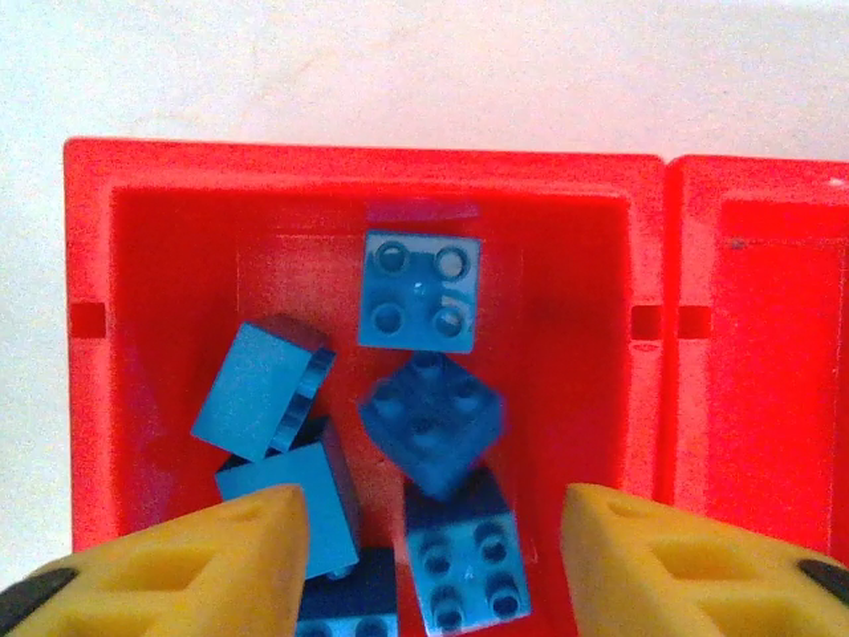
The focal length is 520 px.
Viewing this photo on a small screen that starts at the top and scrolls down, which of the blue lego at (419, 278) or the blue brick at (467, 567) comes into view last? the blue brick
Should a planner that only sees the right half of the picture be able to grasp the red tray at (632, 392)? yes
